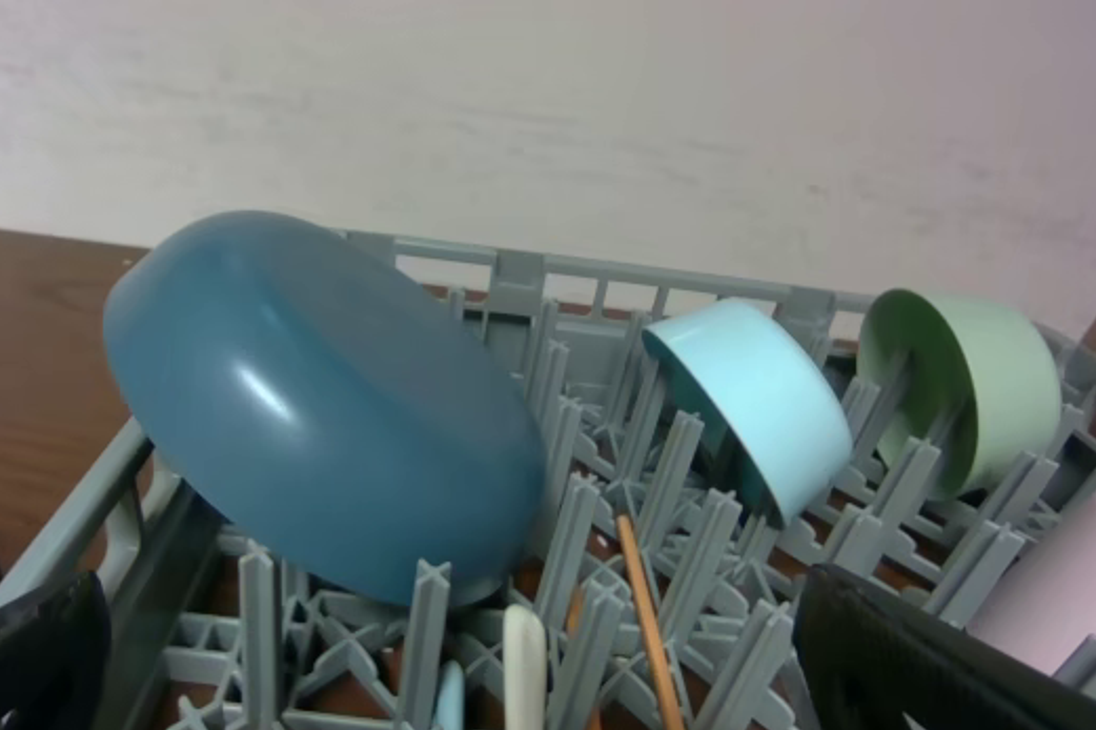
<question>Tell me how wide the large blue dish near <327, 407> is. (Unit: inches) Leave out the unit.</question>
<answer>6.9</answer>
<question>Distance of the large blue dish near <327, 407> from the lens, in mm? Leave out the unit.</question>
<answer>211</answer>
